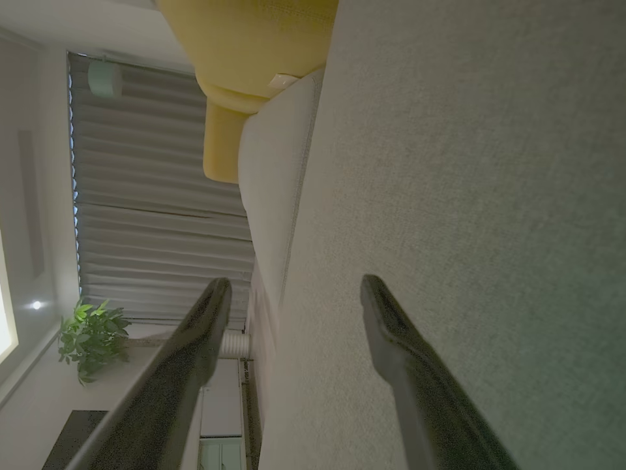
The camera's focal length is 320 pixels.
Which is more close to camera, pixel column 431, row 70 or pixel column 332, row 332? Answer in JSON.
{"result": "pixel column 431, row 70"}

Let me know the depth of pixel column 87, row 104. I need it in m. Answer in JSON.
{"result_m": 3.273}

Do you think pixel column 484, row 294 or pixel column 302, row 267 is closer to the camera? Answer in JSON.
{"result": "pixel column 484, row 294"}

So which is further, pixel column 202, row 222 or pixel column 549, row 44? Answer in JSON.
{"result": "pixel column 202, row 222"}

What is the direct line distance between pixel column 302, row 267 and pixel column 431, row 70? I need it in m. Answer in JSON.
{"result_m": 0.232}

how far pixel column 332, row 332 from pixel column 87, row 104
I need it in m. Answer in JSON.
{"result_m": 4.104}

